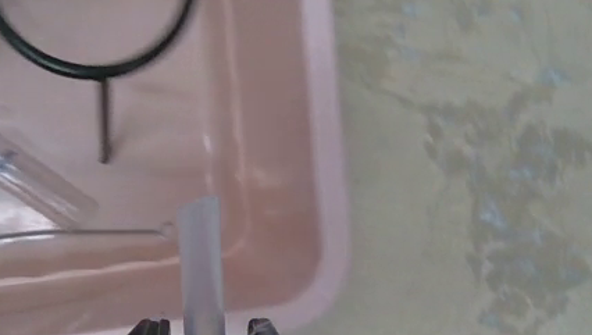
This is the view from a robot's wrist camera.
measured depth of the point at (x=414, y=246) = 39.5 centimetres.
more remote of the point at (x=281, y=6) and the point at (x=384, y=330) = The point at (x=384, y=330).
the point at (x=89, y=193) depth value = 33.6 centimetres.
